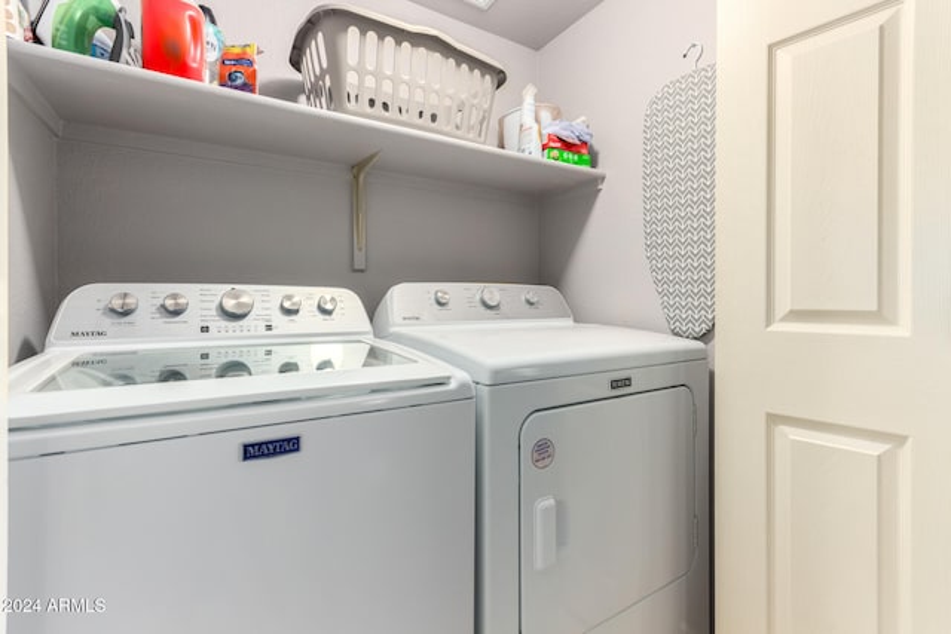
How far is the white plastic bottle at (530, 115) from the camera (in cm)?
171.0
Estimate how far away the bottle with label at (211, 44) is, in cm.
122.9
